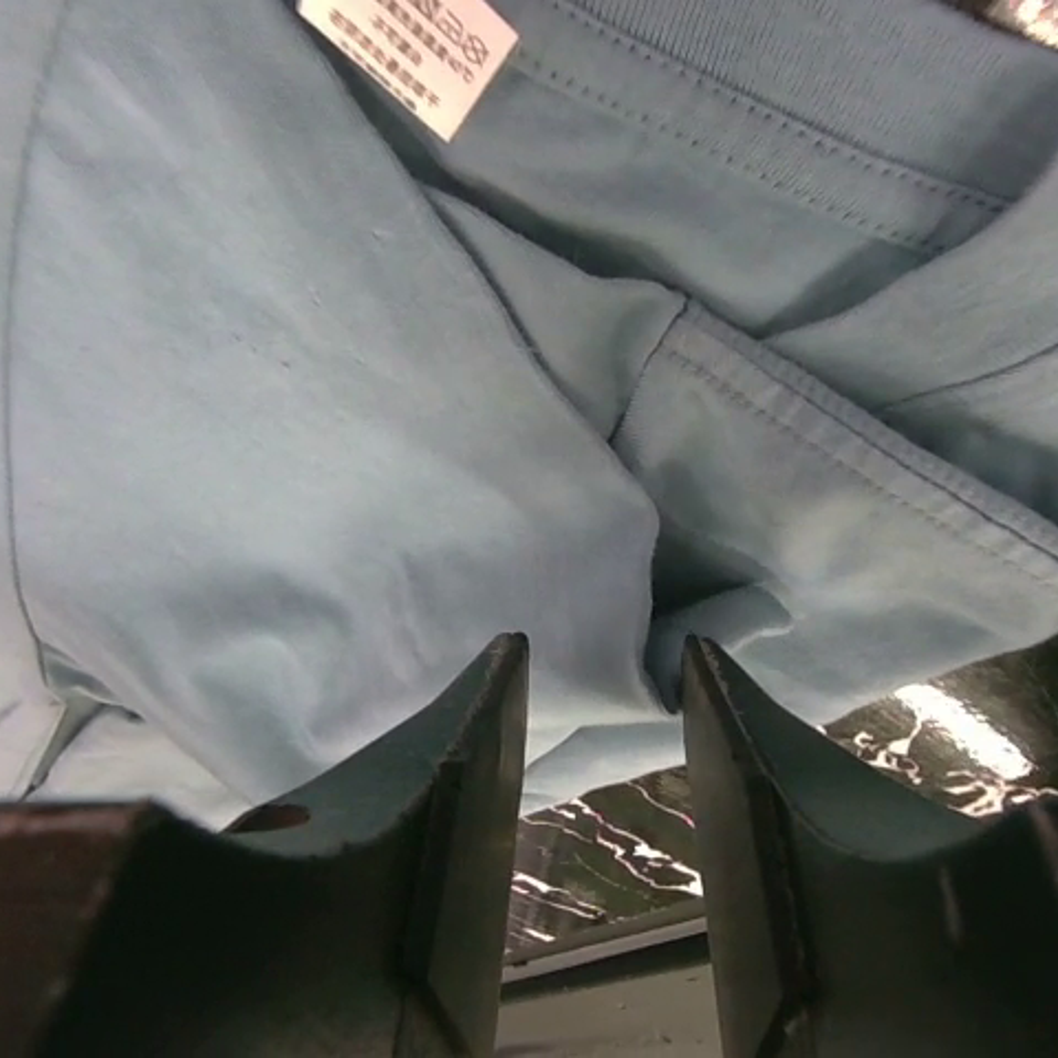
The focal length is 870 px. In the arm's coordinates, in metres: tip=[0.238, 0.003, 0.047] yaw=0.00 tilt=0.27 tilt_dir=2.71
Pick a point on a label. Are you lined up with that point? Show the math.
Label: at (435, 54)
Spot straight below the gripper: (634, 553)
Gap right in the picture ~ -0.029 m
Gap up in the picture ~ 0.085 m
Picture right, in the arm's axes = (cos(yaw), sin(yaw)) = (cos(0.00), sin(0.00)) = (1.000, 0.000)
Picture up, in the arm's axes = (-sin(yaw), cos(yaw)) = (0.000, 1.000)
Move = gap right * picture right + gap up * picture up = -0.029 * (1.000, 0.000) + 0.085 * (0.000, 1.000) = (-0.029, 0.085) m
Goal = tip + move = (0.238, 0.003) + (-0.029, 0.085) = (0.209, 0.088) m
Length of the move = sqrt((-0.029)**2 + 0.085**2) = 0.090 m
Lined up (within 0.02 m)? 0.090 >= 0.02, so no
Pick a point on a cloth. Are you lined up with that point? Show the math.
Cloth: at (748, 342)
Spot straight below the gripper: (634, 553)
Gap right in the picture ~ 0.016 m
Gap up in the picture ~ 0.042 m
Picture right, in the arm's axes = (cos(yaw), sin(yaw)) = (cos(0.00), sin(0.00)) = (1.000, 0.000)
Picture up, in the arm's axes = (-sin(yaw), cos(yaw)) = (0.000, 1.000)
Move = gap right * picture right + gap up * picture up = 0.016 * (1.000, 0.000) + 0.042 * (0.000, 1.000) = (0.016, 0.042) m
Goal = tip + move = (0.238, 0.003) + (0.016, 0.042) = (0.254, 0.045) m
Length of the move = sqrt(0.016**2 + 0.042**2) = 0.045 m
Lined up (within 0.02 m)? 0.045 >= 0.02, so no
